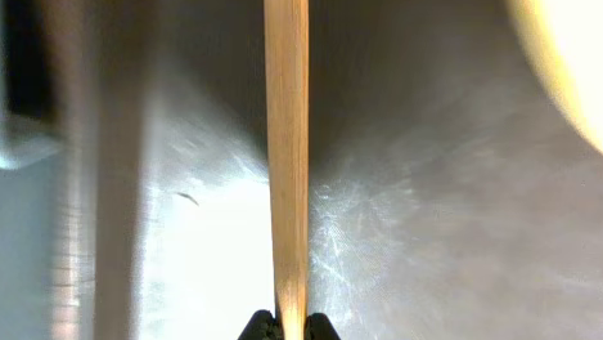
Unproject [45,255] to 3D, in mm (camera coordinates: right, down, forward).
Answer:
(-78, 26, 123)

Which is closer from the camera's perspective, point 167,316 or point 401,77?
point 401,77

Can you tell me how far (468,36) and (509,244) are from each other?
68 millimetres

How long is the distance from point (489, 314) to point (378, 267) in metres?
0.046

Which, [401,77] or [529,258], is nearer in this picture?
[401,77]

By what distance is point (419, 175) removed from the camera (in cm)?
12.4

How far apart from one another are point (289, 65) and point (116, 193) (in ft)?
0.202

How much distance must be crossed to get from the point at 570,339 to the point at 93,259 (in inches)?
6.65

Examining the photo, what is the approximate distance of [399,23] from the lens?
10.7 centimetres

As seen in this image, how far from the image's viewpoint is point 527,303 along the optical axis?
144 mm

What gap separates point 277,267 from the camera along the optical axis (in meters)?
0.132

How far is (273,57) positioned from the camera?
10.7 centimetres

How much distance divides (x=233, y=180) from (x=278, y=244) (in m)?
0.025

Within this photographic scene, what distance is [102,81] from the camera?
0.105 metres

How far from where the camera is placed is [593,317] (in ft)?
0.488

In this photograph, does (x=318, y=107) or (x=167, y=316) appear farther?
(x=167, y=316)

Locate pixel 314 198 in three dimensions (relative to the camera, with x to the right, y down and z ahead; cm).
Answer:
(0.4, 0.9, 12.4)

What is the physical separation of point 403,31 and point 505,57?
0.094 ft

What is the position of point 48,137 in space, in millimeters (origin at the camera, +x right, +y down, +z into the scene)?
(-68, -9, 109)

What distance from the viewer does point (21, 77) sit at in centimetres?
10.3

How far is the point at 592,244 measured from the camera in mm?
137
